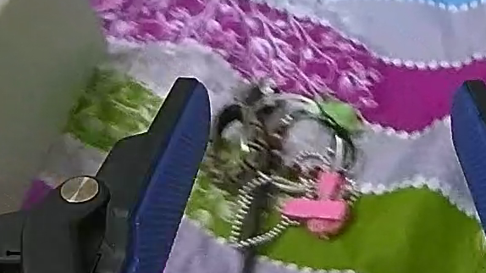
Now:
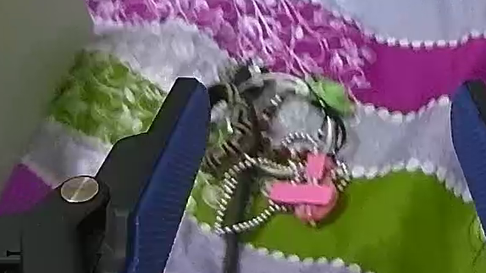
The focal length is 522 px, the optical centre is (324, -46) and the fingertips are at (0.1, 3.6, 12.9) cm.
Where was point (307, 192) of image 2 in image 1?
[319, 208]
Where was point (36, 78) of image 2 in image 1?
[52, 95]
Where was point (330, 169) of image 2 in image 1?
[340, 185]
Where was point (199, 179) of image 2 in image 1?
[213, 192]
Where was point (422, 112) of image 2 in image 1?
[428, 131]
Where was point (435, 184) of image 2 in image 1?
[440, 199]
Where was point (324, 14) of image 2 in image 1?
[333, 36]
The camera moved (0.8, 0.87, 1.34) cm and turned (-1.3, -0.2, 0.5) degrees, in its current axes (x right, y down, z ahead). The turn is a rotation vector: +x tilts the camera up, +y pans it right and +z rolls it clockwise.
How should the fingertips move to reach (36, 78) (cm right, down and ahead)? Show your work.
Match in image 1: (52, 95)
Lens distortion: too large to triangulate
Depth by eye ≈ 28.6 cm
Right of the camera ≈ -18.2 cm
Down from the camera ≈ 7.8 cm
Offset = (right, down, depth) - fingertips = (-18.2, 7.8, 28.6) - (0.1, 3.6, 12.9) = (-18.3, 4.2, 15.7) cm
If I closed now, would that point be between the fingertips? no
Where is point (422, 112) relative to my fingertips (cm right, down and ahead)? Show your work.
Match in image 1: (428, 131)
Lens distortion: too large to triangulate
Depth by eye ≈ 29.1 cm
Right of the camera ≈ 5.7 cm
Down from the camera ≈ 9.2 cm
Offset = (right, down, depth) - fingertips = (5.7, 9.2, 29.1) - (0.1, 3.6, 12.9) = (5.6, 5.6, 16.2) cm
If I closed now, would that point be between the fingertips? no
